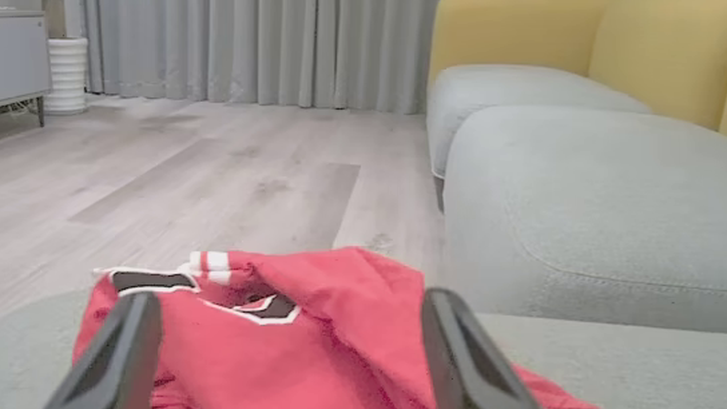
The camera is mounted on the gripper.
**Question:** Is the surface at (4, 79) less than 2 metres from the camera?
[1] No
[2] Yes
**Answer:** 1

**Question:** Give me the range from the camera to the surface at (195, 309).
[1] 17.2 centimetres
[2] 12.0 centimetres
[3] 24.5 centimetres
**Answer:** 3

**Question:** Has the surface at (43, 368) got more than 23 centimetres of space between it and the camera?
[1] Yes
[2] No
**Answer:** 1

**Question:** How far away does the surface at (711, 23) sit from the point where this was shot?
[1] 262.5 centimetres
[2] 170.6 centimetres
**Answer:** 2

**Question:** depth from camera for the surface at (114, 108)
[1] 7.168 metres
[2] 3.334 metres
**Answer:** 2

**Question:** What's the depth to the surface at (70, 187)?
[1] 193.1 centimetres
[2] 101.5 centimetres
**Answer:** 1

